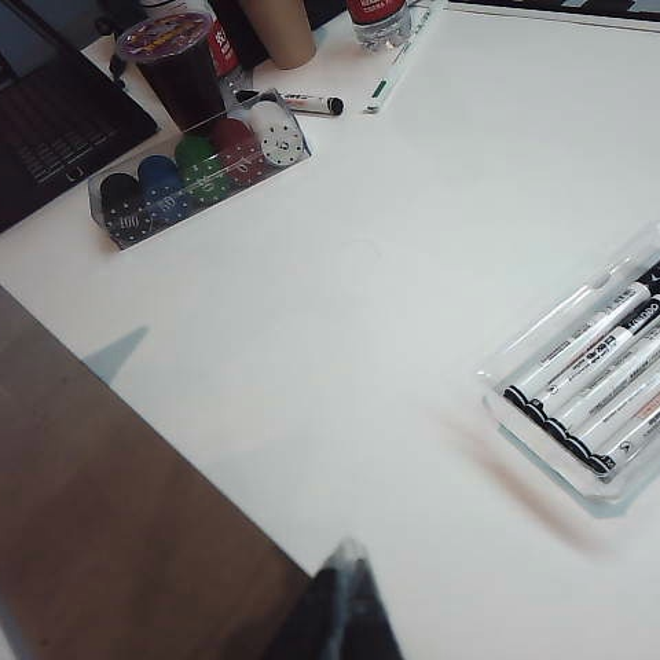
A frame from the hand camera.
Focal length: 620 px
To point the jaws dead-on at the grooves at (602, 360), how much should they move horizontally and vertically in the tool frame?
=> right 0.117 metres, then down 0.120 metres
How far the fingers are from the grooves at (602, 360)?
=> approx. 0.288 metres
